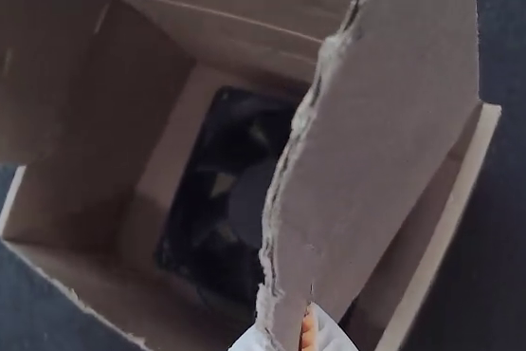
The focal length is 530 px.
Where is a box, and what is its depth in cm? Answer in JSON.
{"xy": [95, 89], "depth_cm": 21.8}
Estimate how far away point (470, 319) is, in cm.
22.6
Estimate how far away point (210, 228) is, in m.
0.242
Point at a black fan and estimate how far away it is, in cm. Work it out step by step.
Pixel: (210, 239)
Edge pixels: (201, 296), (250, 92)
Apparent span = √((250 - 201)² + (296 - 92)²) = 210 px
Real span ≈ 10.0 cm
Depth = focal length × real span / apparent span = 530 × 10.0 / 210 = 25.2 cm
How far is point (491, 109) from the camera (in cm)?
16.0
